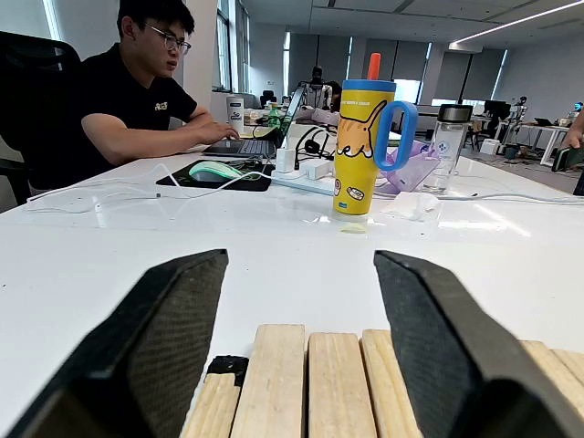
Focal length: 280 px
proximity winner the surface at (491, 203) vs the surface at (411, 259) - the surface at (411, 259)
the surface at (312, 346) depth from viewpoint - 19 centimetres
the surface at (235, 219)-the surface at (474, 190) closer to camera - the surface at (235, 219)
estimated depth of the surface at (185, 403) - 7 centimetres
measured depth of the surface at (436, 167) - 61 centimetres
